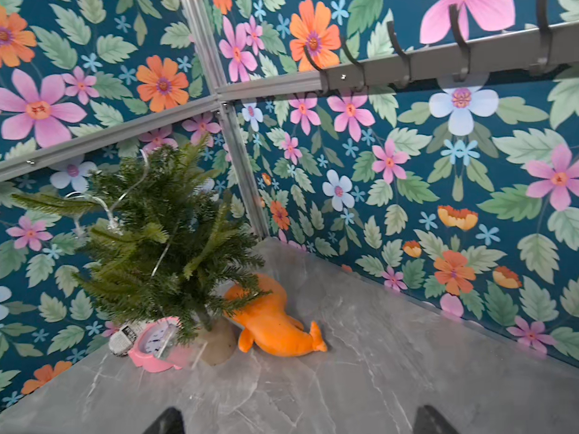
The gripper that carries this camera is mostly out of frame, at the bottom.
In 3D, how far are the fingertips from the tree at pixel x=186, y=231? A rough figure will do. 42 cm
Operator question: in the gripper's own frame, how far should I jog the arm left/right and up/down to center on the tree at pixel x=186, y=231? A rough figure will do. left: 16 cm and down: 11 cm
